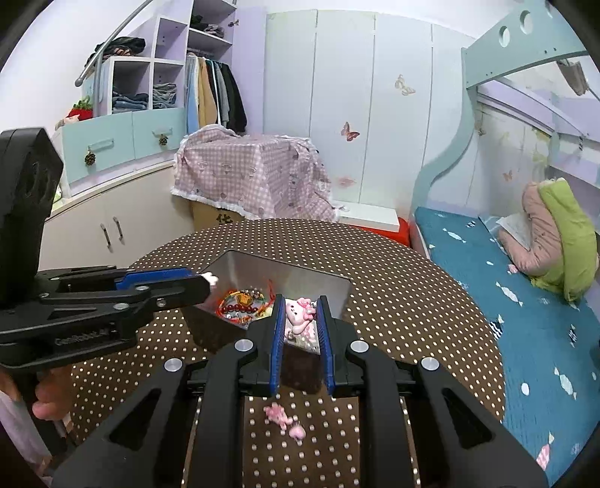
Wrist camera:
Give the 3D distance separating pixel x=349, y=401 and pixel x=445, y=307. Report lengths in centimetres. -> 19.1 centimetres or so.
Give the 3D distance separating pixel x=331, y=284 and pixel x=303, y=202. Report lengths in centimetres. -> 113.1 centimetres or so.
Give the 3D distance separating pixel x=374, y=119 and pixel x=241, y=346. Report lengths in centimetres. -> 155.8 centimetres or so.
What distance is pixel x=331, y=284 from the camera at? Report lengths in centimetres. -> About 22.6 centimetres.
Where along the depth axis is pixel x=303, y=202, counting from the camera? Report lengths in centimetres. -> I'd estimate 132.1 centimetres.
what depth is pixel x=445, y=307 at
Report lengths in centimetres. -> The camera is 26.3 centimetres from pixel x=445, y=307.
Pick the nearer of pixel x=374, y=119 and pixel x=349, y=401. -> Pixel x=349, y=401.
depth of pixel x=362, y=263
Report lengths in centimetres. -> It's 36.2 centimetres away.
